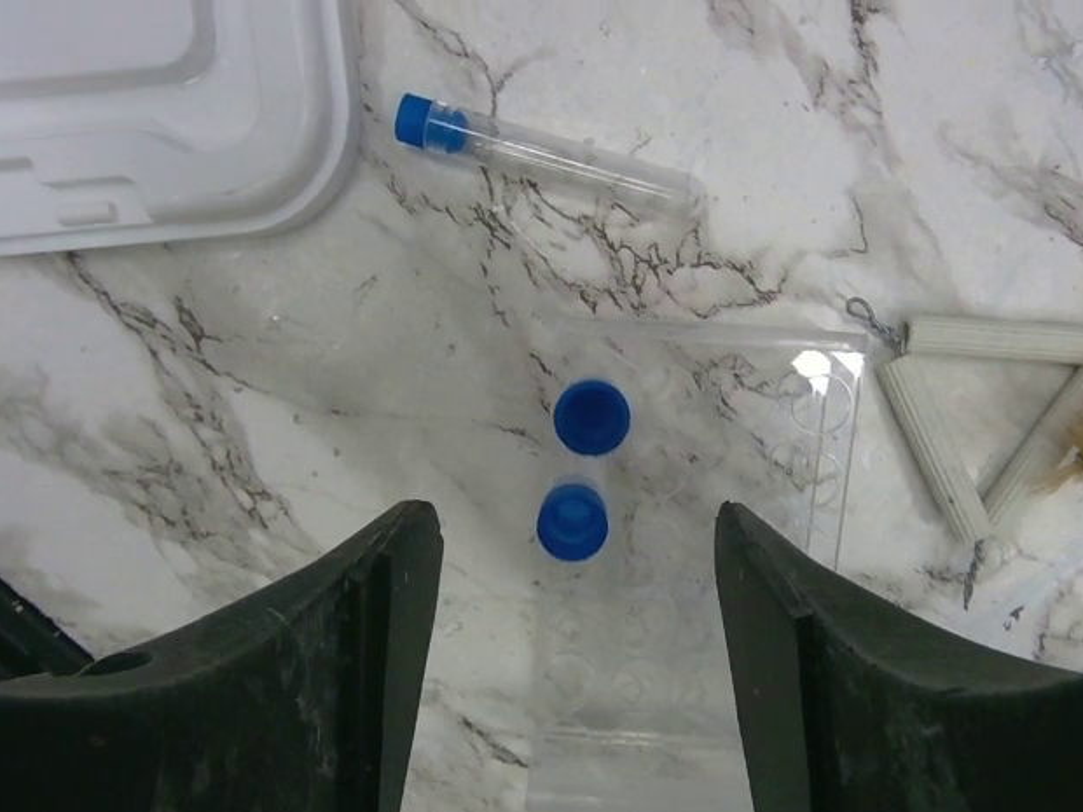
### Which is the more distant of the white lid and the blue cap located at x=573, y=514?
The white lid

